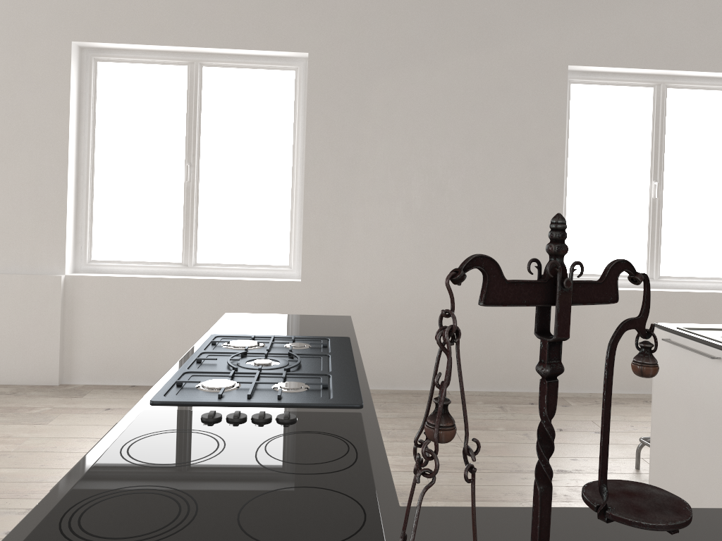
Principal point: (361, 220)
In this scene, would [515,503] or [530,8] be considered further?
[530,8]

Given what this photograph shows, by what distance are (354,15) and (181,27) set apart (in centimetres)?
132

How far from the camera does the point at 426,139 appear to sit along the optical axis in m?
4.87

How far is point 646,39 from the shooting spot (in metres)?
4.97

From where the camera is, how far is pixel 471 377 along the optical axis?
4.92 m

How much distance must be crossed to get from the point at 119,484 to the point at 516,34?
460 centimetres

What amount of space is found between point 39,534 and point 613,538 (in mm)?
835

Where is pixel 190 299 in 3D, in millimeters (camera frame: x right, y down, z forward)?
(-1312, 607, 4782)

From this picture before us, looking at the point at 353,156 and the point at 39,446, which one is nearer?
the point at 39,446

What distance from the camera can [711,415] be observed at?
253 centimetres

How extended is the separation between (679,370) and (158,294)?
358cm

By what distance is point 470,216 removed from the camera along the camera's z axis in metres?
4.90

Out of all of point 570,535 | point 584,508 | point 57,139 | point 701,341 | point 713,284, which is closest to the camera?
point 570,535

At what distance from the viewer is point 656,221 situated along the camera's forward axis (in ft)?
16.9

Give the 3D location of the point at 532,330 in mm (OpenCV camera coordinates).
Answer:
(1361, 868, 4942)

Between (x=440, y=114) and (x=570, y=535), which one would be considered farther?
(x=440, y=114)

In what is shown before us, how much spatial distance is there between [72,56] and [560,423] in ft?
14.5

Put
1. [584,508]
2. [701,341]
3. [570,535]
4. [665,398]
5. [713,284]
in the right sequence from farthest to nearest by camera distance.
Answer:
1. [713,284]
2. [665,398]
3. [701,341]
4. [584,508]
5. [570,535]

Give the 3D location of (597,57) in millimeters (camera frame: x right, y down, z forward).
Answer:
(1877, -1296, 4944)

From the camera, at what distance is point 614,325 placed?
16.3 feet

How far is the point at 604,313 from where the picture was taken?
4.97 meters

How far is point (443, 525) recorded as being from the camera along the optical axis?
3.15 ft

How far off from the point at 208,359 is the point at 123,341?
317 centimetres
